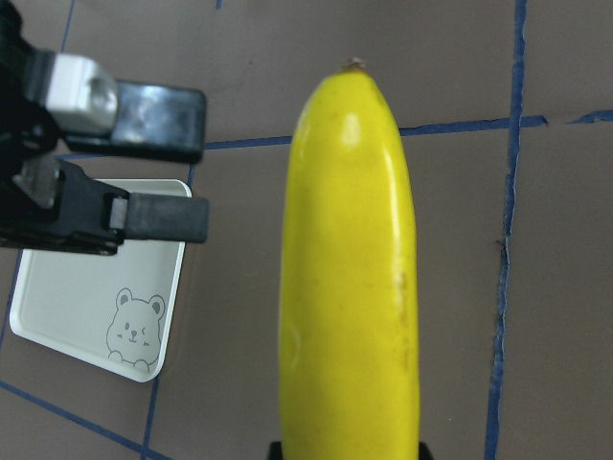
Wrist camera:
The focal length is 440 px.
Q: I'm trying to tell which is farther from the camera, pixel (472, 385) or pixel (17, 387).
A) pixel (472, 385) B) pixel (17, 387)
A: B)
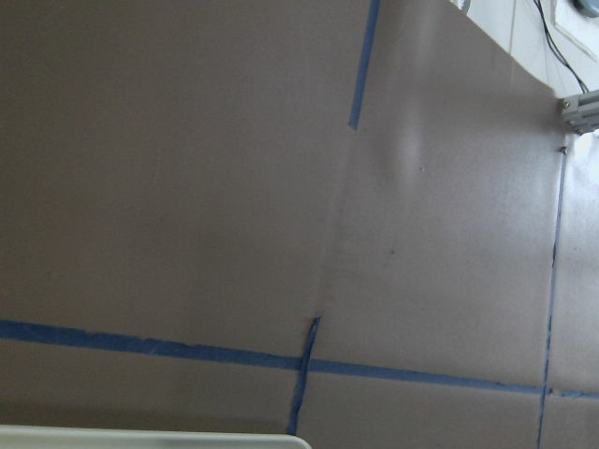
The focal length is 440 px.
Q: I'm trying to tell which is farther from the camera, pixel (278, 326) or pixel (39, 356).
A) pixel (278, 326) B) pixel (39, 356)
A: A)
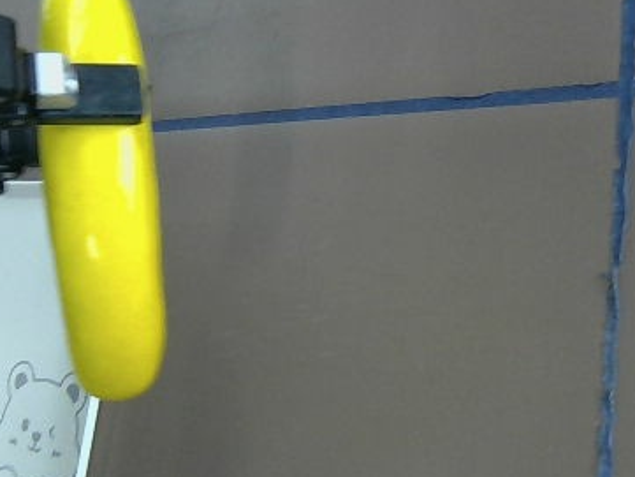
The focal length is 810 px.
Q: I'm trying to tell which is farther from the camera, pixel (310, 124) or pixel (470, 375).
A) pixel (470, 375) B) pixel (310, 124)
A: B)
